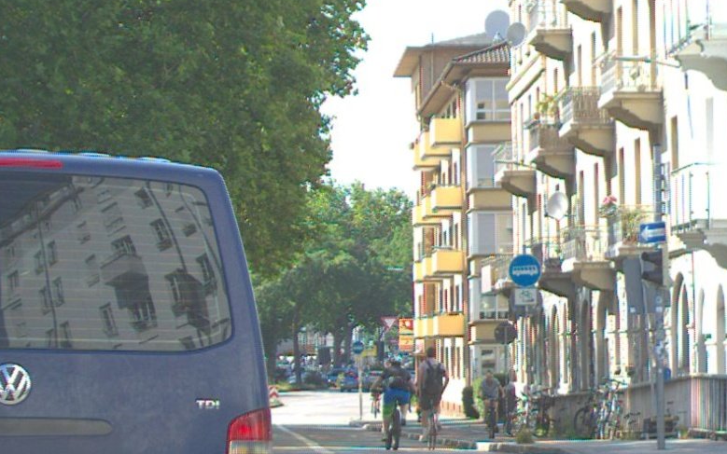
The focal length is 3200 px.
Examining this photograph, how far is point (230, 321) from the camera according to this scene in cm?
1006

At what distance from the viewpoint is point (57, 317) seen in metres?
9.98

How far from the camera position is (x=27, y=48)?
1760 inches

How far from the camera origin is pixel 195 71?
1799 inches

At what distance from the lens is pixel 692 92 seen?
69.8 metres

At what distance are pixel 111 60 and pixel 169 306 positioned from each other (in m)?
35.0

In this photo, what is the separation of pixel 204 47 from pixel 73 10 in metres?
3.80

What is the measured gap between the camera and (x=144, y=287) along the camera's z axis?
10.1 m

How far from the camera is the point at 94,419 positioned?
9.92m

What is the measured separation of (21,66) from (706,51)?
755 inches

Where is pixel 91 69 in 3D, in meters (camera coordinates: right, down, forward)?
(-3.76, -2.16, 44.54)

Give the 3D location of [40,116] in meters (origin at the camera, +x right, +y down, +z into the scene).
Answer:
(-4.41, -1.49, 43.99)

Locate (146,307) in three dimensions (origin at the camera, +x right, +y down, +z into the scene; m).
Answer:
(-0.68, 0.25, 10.05)

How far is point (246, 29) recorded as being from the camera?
47.9m

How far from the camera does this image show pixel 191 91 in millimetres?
45677
